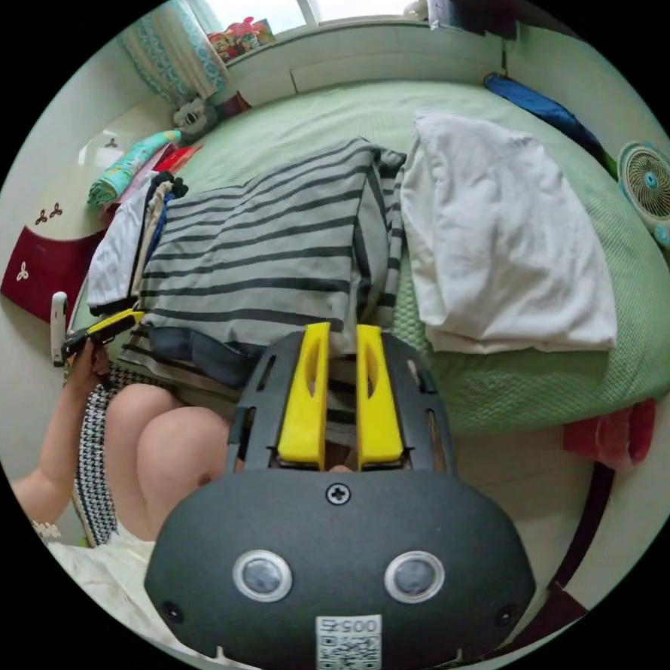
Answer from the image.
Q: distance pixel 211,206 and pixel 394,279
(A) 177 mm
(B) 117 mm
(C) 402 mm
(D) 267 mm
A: (C)
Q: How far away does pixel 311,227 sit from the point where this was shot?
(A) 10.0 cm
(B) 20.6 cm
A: (B)
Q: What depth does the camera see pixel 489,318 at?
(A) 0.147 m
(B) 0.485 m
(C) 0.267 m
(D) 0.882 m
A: (A)
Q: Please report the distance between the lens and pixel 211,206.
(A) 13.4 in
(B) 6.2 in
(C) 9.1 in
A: (A)
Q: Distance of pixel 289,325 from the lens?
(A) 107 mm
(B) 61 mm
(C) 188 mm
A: (C)
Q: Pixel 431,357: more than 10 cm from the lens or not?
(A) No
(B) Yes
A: (B)
